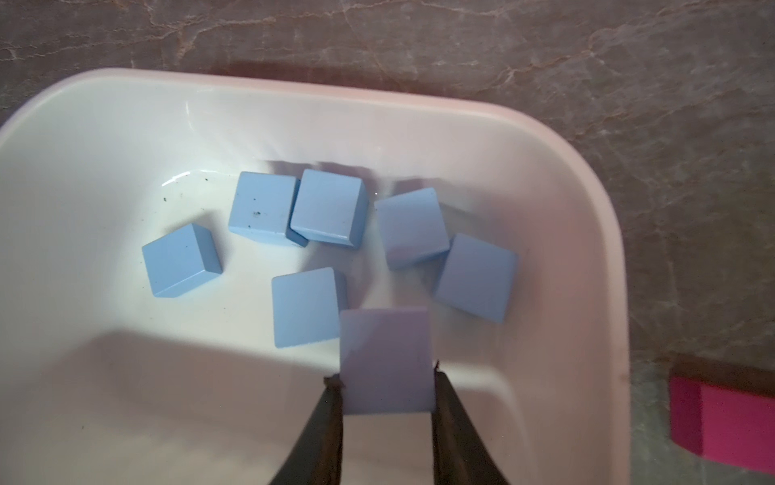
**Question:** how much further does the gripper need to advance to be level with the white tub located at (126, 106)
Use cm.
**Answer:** 7.2 cm

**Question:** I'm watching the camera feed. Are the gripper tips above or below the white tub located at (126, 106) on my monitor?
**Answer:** below

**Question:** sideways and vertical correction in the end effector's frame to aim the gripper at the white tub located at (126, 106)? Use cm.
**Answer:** 11.8 cm left and 8.3 cm up

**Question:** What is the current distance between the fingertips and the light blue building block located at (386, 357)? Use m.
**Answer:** 0.017 m

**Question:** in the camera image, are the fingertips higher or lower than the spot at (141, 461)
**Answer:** higher

